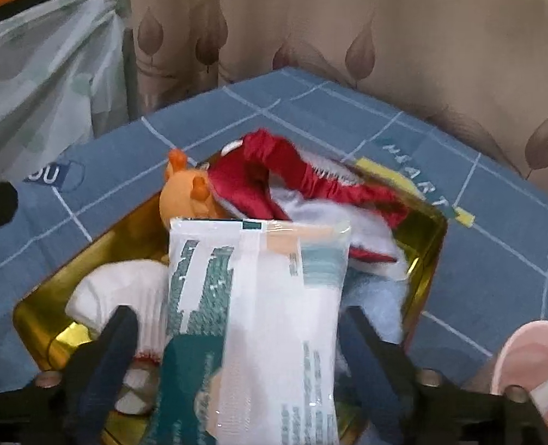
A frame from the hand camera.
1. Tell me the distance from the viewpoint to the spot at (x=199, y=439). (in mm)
92 millimetres.
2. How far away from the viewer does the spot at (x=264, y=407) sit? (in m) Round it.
Around 0.10 metres.
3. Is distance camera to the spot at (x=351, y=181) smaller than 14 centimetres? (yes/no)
No
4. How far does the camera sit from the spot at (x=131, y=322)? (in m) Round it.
0.10 metres from the camera.
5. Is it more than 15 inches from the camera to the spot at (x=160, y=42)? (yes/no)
Yes
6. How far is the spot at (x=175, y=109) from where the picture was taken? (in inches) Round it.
Depth: 15 inches.
